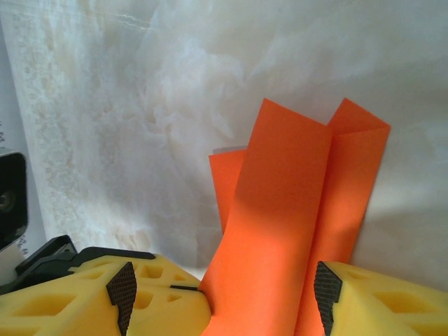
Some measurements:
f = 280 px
the bright orange sheet at (360, 133) depth estimate = 8 centimeters
lateral move to align with the bright orange sheet at (360, 133) = Right by 4 centimeters
